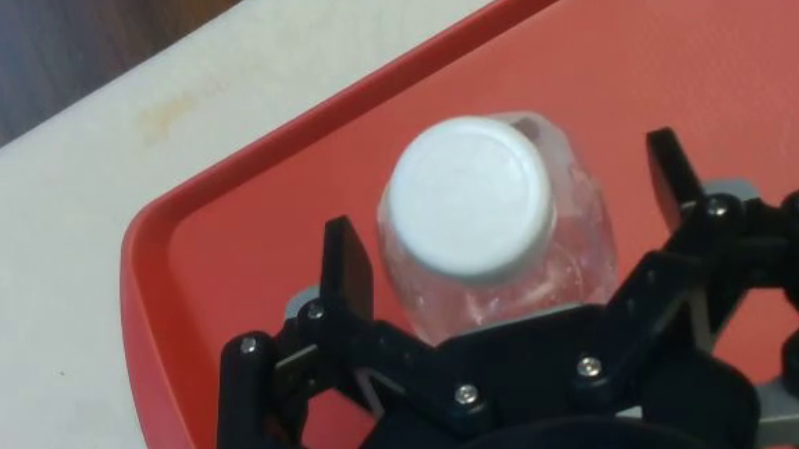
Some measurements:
Can you tell how far the tray is from the camera? [cm] 37.2cm or so.
Would a 2cm slot accommodate the white cap widthwise? no
If I'm looking through this camera, how far away is the bottle? [cm] Maybe 16.4cm.
Estimate how far from the lens the white cap is. [cm] Approximately 16.5cm.
